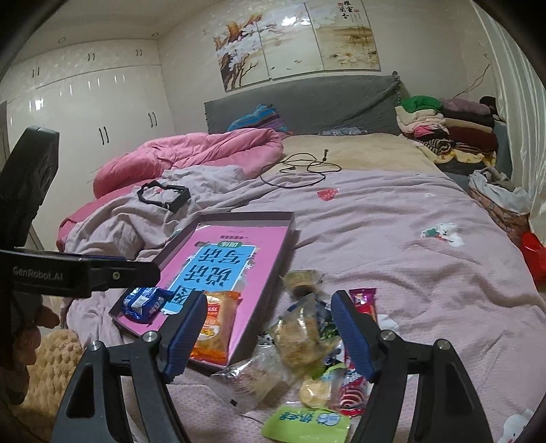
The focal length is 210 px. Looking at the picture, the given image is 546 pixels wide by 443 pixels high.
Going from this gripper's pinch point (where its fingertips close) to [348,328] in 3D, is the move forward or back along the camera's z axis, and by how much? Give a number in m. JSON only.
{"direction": "back", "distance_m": 0.043}

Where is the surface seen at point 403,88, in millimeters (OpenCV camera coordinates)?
(1305, -1475, 1334)

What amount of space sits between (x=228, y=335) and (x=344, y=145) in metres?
1.233

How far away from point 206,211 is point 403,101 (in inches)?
77.36

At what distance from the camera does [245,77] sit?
6.307ft

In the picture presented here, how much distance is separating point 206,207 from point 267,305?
0.390m

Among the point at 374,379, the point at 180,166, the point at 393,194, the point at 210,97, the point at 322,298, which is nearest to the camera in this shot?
the point at 374,379

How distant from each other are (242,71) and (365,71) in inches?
54.94

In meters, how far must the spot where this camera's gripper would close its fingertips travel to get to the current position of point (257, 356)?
0.081

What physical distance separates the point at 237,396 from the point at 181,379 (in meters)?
0.077

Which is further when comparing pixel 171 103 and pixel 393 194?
pixel 171 103

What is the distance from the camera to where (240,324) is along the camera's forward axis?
239 millimetres

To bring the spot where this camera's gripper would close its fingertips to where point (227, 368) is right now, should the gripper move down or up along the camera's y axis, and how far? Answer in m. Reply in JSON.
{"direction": "down", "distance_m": 0.080}

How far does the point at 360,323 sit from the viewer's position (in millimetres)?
81

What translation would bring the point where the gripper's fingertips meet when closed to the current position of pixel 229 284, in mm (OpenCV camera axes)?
(-62, 32, 171)

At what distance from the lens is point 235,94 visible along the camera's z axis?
196.2cm

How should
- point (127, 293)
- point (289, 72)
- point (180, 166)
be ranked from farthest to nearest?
1. point (289, 72)
2. point (180, 166)
3. point (127, 293)

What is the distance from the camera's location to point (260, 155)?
0.913m

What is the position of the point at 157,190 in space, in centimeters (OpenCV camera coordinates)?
(-33.6, -14.2, 54.7)

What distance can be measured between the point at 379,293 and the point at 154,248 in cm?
44.6

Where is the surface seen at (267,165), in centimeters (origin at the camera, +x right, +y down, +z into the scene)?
(-1.3, -32.5, 89.6)

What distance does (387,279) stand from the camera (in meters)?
0.232

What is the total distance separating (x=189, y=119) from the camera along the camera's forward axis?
7.992 ft

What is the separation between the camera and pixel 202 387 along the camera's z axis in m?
0.169

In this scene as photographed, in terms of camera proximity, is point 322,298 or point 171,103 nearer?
point 322,298

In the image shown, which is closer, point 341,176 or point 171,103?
point 341,176

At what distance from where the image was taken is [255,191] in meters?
0.570
